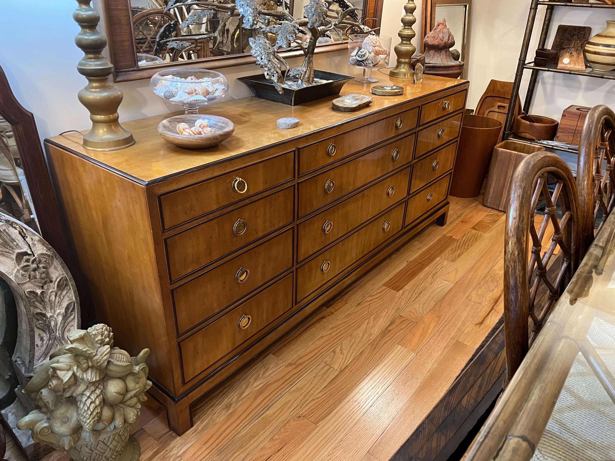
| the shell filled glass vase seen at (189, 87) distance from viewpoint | 94.2 in |
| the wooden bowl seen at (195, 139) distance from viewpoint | 88.5 in |
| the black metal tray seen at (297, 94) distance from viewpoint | 112.3 in |
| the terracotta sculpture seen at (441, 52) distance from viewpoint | 165.5 in |
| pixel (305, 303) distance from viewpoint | 116.3 in |
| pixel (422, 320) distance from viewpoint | 125.1 in |
